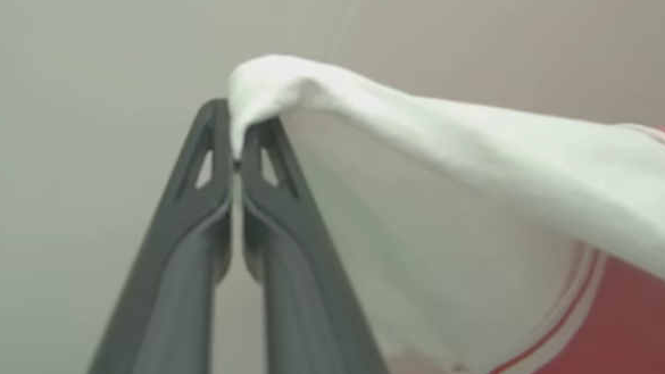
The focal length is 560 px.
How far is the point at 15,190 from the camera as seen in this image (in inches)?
11.24

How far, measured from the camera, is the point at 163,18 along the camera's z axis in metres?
0.25

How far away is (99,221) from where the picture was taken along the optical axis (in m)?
0.31

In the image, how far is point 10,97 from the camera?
0.26 m

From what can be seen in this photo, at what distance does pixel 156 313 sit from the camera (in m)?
0.07

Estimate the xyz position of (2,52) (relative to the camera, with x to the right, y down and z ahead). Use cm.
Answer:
(-16.2, -6.4, 24.4)

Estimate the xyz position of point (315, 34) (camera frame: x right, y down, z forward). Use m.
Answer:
(-0.007, -0.076, 0.274)

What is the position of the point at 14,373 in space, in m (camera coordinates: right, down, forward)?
(-0.206, 0.124, 0.354)

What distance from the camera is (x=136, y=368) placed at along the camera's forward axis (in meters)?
0.06

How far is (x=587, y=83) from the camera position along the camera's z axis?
0.32m

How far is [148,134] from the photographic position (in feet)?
0.93

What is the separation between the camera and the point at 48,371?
14.09 inches

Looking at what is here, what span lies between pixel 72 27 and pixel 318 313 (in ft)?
0.76

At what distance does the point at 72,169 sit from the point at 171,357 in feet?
0.84
